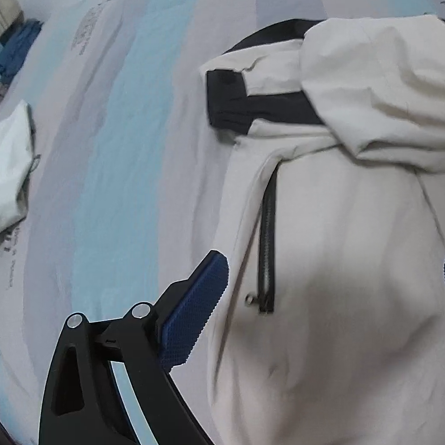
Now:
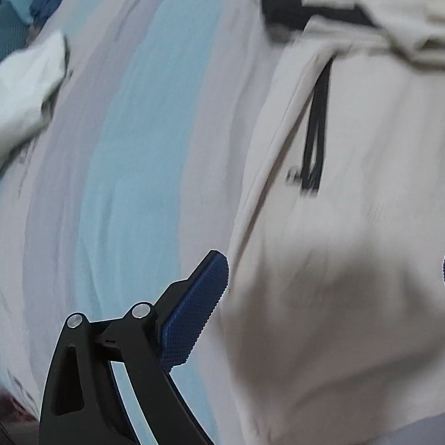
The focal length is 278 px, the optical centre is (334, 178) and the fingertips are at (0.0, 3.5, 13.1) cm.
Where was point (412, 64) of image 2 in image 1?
[357, 161]
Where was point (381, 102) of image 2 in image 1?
[326, 215]
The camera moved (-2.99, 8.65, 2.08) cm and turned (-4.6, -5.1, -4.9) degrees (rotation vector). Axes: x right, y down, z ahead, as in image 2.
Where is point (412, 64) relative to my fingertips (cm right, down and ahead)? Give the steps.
In image 1: (357, 161)
Lens distortion: too large to triangulate
Depth ≈ 28.0 cm
Right of the camera ≈ 8.6 cm
Down from the camera ≈ -12.6 cm
Offset = (right, down, depth) − fingertips = (8.6, -12.6, 28.0) − (0.0, 3.5, 13.1) = (8.6, -16.1, 14.9) cm
Would closing now pinch that exact spot? no
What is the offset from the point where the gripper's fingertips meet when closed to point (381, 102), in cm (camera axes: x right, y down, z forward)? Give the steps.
In image 1: (326, 215)
Lens distortion: small
With the camera's turn undone = (326, 215) rotated by (4.6, 5.1, 4.9) degrees = (349, 193)
Parallax in y = 193 − 102 = 91 px
Pixels from centre = 193 − 178 = 15 px
Depth = (focal length × move down − pixels from centre × move ahead) / parallax = (278 × 8.65 − 15 × 2.08) / 91 = (2404.7 − 31.2) / 91 = 2373.5 / 91 = 26.1 cm
Right of the camera ≈ 4.6 cm
Down from the camera ≈ -7.4 cm
Offset = (right, down, depth) − fingertips = (4.6, -7.4, 26.1) − (0.0, 3.5, 13.1) = (4.6, -10.9, 13.0) cm
Would closing now pinch that exact spot? no
